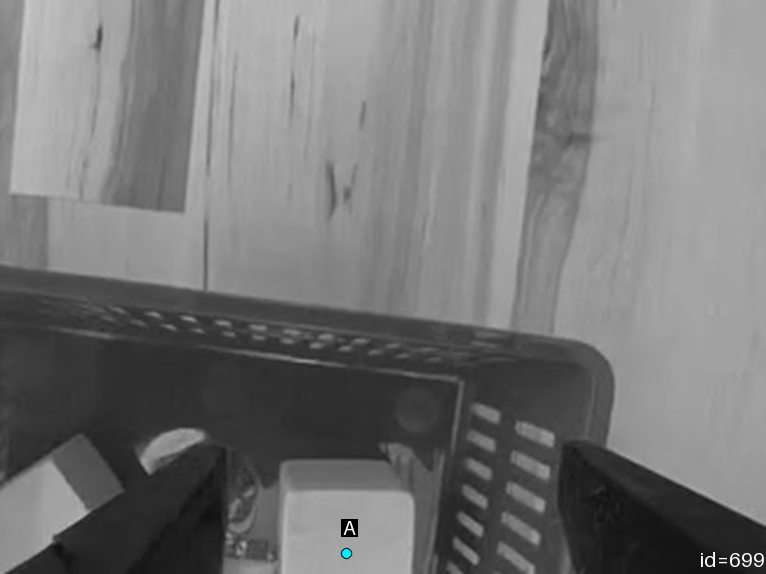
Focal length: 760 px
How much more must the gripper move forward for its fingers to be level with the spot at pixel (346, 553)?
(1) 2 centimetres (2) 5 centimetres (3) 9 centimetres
(2) 5 centimetres
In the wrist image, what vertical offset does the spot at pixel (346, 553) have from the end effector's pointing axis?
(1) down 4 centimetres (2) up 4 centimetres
(1) down 4 centimetres
